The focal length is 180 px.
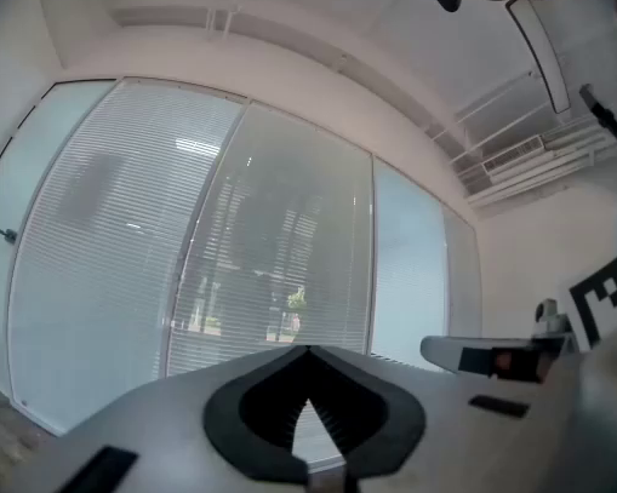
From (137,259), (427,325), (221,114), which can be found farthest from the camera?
(427,325)

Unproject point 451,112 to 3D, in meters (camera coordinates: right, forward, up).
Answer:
(1.966, 1.831, 1.872)

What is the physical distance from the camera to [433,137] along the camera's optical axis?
230.3 centimetres

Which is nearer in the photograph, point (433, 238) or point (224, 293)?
point (224, 293)

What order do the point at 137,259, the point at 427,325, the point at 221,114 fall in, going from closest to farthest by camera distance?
the point at 137,259
the point at 221,114
the point at 427,325

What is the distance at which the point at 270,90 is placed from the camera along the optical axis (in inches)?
49.81

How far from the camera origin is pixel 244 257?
0.93 metres

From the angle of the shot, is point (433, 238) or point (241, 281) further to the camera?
point (433, 238)

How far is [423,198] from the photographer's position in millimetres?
1894

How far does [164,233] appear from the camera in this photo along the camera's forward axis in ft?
2.59

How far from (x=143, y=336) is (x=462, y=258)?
10.608ft

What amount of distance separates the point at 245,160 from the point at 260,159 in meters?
0.09

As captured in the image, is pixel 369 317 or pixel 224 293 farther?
pixel 369 317

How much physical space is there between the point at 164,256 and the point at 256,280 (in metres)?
0.49

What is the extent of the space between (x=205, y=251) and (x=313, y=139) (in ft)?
3.62

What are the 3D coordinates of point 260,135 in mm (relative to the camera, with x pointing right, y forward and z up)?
(-327, 1128, 768)

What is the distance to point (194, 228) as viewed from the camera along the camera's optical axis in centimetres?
85.6

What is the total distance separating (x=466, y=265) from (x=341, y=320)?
7.304 ft

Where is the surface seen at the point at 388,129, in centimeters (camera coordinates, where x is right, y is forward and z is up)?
(91.6, 181.7, 135.5)

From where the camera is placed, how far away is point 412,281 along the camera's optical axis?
1585mm

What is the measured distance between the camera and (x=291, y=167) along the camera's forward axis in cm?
116.5

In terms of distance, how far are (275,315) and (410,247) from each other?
4.625ft

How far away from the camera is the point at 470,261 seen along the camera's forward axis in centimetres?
217.8
